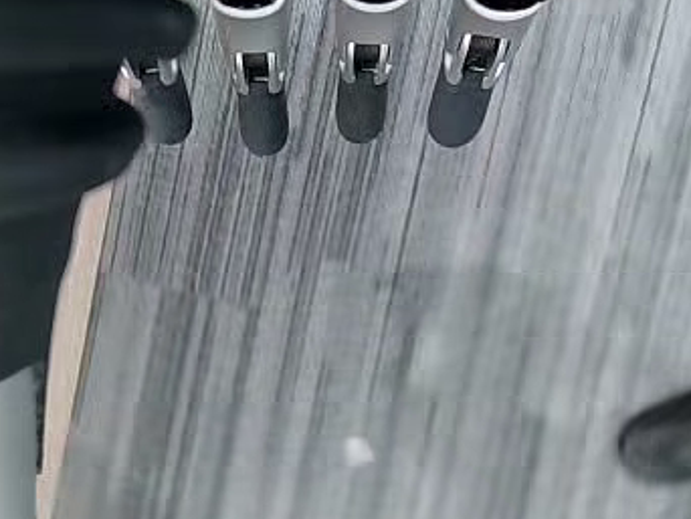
The surface at [582, 513] appears at a camera distance of 60.4 cm.
The distance from the camera to the surface at [188, 9] is 7.0 cm.
The depth of the surface at [61, 188] is 5.8 cm.
Checking the surface at [681, 493] against the surface at [130, 213], the farther from the camera turns out to be the surface at [130, 213].
The distance between the lens and the surface at [245, 419] is 66.8 cm.
The distance from the camera to the surface at [318, 291] comes out to 66.1 cm.
The distance of the surface at [318, 291] from the surface at [61, 188] is about 60.4 cm.
